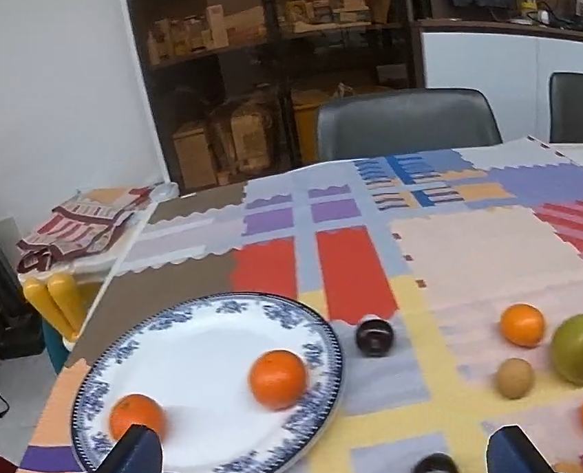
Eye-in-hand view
Judging from the image, how far is the green apple at column 582, row 348 from the blue-rimmed white plate at column 198, row 343?
[A] 66.0 centimeters [B] 30.4 centimeters
Answer: B
How far back from the lens is the blue-rimmed white plate at column 198, row 343?
[A] 53.2 centimeters [B] 23.7 centimeters [C] 35.5 centimeters
Answer: C
How far from the camera would you say the green apple at column 582, row 348 is?
[A] 32.0 centimeters [B] 22.2 centimeters
Answer: B
I'd like the distance from the camera to the point at column 66, row 75.
[A] 90.9 centimeters [B] 34.8 centimeters [C] 56.2 centimeters [D] 147.0 centimeters
Answer: D
What's the depth of the point at column 475, row 339 in this frame?
[A] 18.7 centimeters [B] 48.4 centimeters [C] 77.8 centimeters [D] 30.1 centimeters
Answer: D
What's the 3D distance the point at column 509, row 443 to the point at column 303, row 364?
[A] 13.0 centimeters [B] 30.8 centimeters [C] 20.0 centimeters
Answer: C
